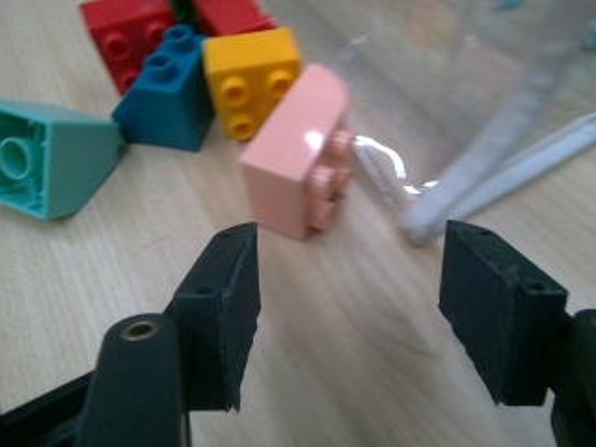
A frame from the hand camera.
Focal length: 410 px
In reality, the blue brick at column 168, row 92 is 3cm wide.
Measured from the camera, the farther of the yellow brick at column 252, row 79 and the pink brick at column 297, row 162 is the yellow brick.
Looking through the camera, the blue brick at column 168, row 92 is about 13cm away.
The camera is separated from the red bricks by 15cm.
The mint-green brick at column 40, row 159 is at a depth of 13cm.
